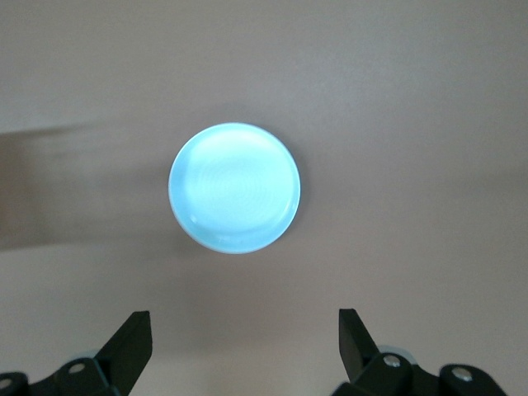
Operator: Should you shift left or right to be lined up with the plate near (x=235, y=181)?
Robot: left
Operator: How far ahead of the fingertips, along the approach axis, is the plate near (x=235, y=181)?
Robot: 11.9 in
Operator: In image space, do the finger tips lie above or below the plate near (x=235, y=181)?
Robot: below
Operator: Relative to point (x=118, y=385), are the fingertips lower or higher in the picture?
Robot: higher
